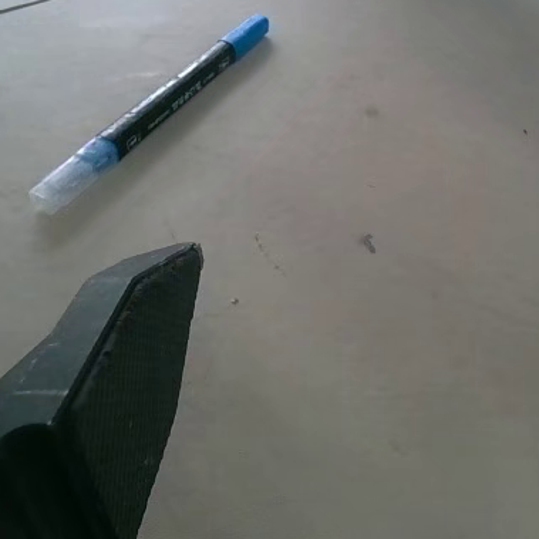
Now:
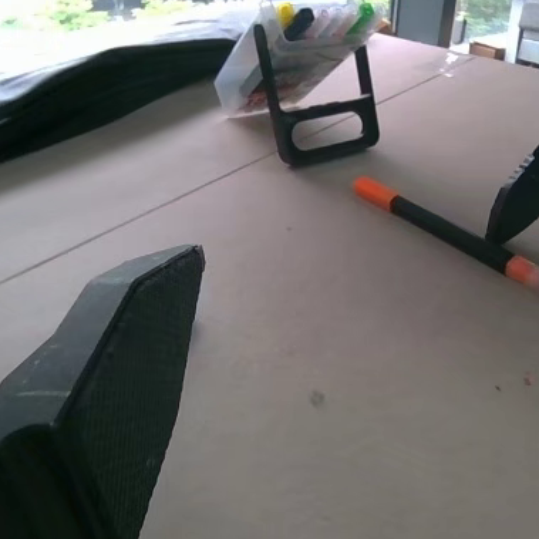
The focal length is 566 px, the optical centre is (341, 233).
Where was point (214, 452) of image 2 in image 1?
[280, 136]
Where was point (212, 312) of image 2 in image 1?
[281, 40]
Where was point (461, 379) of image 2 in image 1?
[489, 123]
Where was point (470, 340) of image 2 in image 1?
[502, 98]
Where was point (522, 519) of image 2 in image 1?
[517, 217]
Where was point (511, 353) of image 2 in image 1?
[535, 113]
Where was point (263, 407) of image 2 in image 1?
[322, 114]
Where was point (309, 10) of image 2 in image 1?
out of view
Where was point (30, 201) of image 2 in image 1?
out of view
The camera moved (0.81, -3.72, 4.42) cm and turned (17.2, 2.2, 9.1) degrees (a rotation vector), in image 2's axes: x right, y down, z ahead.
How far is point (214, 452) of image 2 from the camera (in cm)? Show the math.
Match in image 1: (280, 136)
Lens distortion: small
With the camera's turn undone = (280, 136) rotated by (-17.2, -2.2, -9.1) degrees = (257, 319)
Parallax in y = 319 - 452 = -133 px
Pixels from centre = 319 - 233 = 86 px
Depth = (focal length × move down - pixels from centre × move ahead) / parallax = (566 × (-3.72) - 86 × 4.42) / (-133) = (-2105.52 - 380.12) / (-133) = -2485.64 / (-133) = 18.7 cm
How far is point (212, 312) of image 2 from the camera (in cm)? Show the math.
Match in image 1: (281, 40)
Lens distortion: small
With the camera's turn undone = (281, 40) rotated by (-17.2, -2.2, -9.1) degrees = (247, 229)
Parallax in y = 229 - 312 = -83 px
Pixels from centre = 229 - 233 = -4 px
Depth = (focal length × move down - pixels from centre × move ahead) / parallax = (566 × (-3.72) - (-4) × 4.42) / (-83) = (-2105.52 - (-17.68)) / (-83) = -2087.84 / (-83) = 25.2 cm
